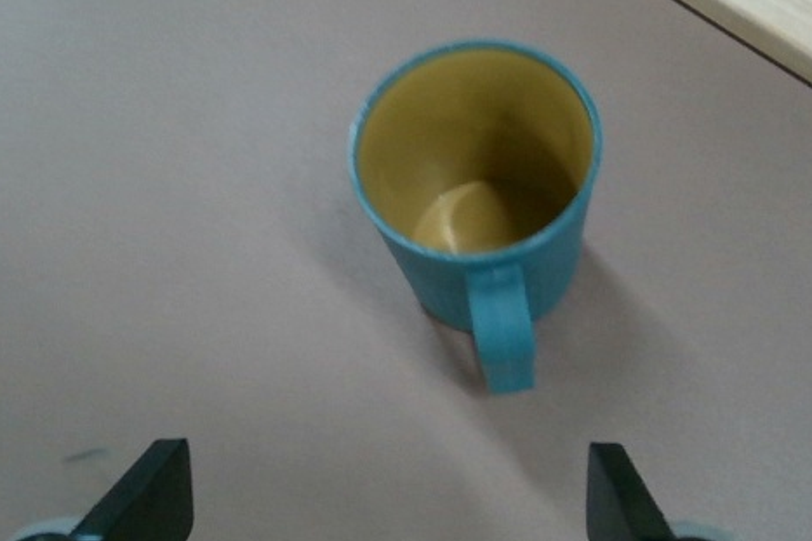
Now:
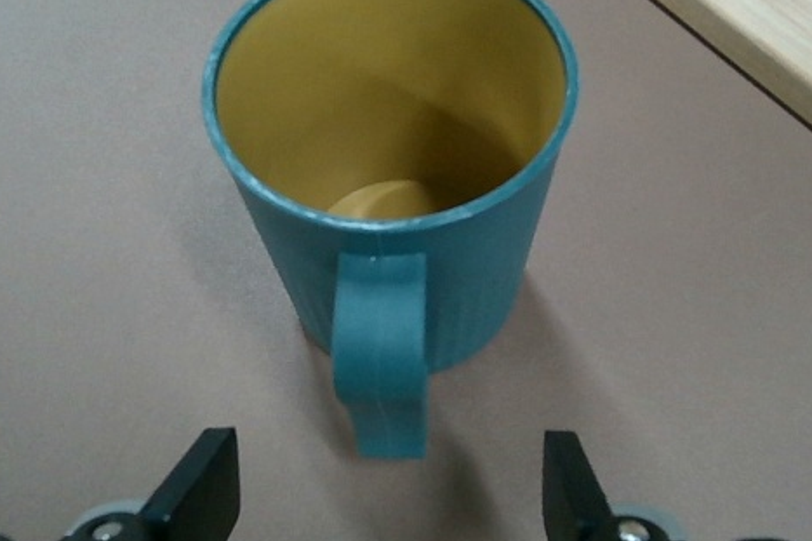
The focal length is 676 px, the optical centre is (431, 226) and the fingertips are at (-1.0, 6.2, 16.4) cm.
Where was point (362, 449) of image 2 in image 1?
[491, 387]
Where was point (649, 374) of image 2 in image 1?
[689, 301]
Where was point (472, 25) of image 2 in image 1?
[518, 82]
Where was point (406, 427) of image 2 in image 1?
[523, 372]
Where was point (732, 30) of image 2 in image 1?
[716, 2]
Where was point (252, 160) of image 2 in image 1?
[385, 210]
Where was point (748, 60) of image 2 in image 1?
[732, 24]
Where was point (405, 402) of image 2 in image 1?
[524, 360]
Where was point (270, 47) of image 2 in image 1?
[382, 121]
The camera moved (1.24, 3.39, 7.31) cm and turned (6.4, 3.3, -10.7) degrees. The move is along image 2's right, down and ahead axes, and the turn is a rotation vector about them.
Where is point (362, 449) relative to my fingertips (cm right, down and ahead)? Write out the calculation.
Match in image 1: (491, 387)
Lens distortion: small
With the camera's turn undone = (491, 387) rotated by (-6.4, -3.3, 10.7) degrees = (414, 474)
Shift in x = 414 - 362 = 52 px
Pixels from centre = 414 - 431 = -17 px
Depth = (focal length * move right - pixels from centre * move ahead) / shift = (676 * 1.24 - (-17) * 7.31) / 52 = (838.24 - (-124.27)) / 52 = 962.51 / 52 = 18.5 cm
Right of the camera = (x - centre x) * depth / focal length = (362 - 431) * 18.5 / 676 = -1.9 cm
Down from the camera = (y - centre y) * depth / focal length = (449 - 226) * 18.5 / 676 = 6.1 cm
Offset = (right, down, depth) - fingertips = (-1.9, 6.1, 18.5) - (-1.0, 6.2, 16.4) = (-0.9, -0.1, 2.1) cm
If I closed now, would that point be between the fingertips? no
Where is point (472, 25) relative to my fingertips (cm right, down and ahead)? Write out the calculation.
Match in image 1: (518, 82)
Lens distortion: small
With the camera's turn undone = (518, 82) rotated by (-6.4, -3.3, 10.7) degrees = (495, 174)
Shift in y = 174 - 25 = 149 px
Pixels from centre = 174 - 226 = -52 px
Depth = (focal length * move down - pixels from centre * move ahead) / shift = (676 * 3.39 - (-52) * 7.31) / 149 = (2291.64 - (-380.12)) / 149 = 2671.76 / 149 = 17.9 cm
Right of the camera = (x - centre x) * depth / focal length = (472 - 431) * 17.9 / 676 = 1.1 cm
Down from the camera = (y - centre y) * depth / focal length = (25 - 226) * 17.9 / 676 = -5.3 cm
Offset = (right, down, depth) - fingertips = (1.1, -5.3, 17.9) - (-1.0, 6.2, 16.4) = (2.1, -11.5, 1.5) cm
If I closed now, would that point be between the fingertips? no
